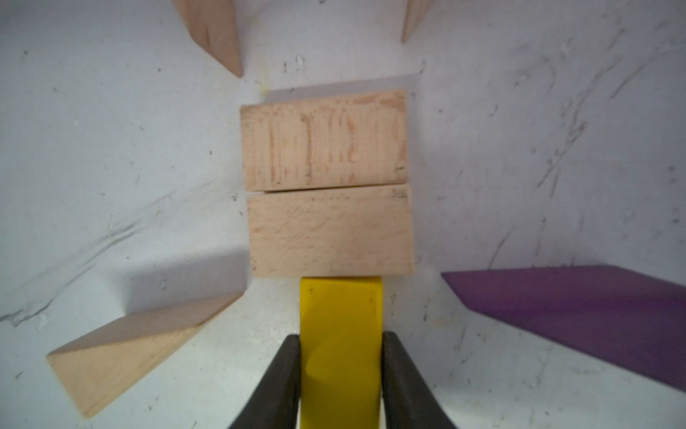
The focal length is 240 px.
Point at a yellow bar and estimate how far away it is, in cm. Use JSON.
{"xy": [339, 302], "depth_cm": 8.5}
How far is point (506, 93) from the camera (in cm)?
8.8
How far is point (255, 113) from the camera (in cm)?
8.7
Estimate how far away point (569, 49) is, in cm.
8.5
